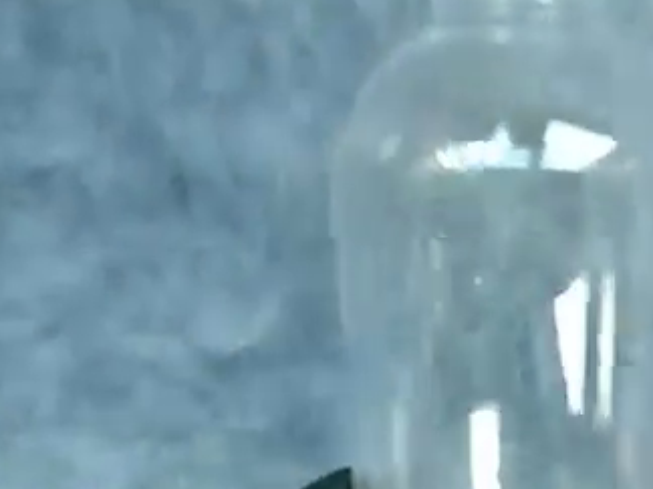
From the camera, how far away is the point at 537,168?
0.381 feet

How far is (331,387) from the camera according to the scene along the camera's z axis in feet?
0.416

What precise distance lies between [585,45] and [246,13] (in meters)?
0.042

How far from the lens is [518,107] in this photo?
11.5cm

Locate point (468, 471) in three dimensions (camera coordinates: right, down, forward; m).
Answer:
(0.019, 0.030, 0.118)

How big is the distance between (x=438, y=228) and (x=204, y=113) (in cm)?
3.3

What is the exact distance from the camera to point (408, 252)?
0.121 m

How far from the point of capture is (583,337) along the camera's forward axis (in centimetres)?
11.9

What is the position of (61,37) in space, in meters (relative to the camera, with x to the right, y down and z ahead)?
(-0.032, -0.025, 0.121)

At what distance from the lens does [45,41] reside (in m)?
0.122

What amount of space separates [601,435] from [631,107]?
0.043 meters

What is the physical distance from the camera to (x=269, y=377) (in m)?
0.128

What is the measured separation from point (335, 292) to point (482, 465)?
31 millimetres

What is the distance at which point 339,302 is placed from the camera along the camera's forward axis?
0.124 meters

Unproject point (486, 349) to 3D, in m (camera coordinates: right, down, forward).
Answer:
(0.021, 0.014, 0.120)

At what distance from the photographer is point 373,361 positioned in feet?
0.410

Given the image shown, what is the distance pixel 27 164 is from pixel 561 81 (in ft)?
0.225
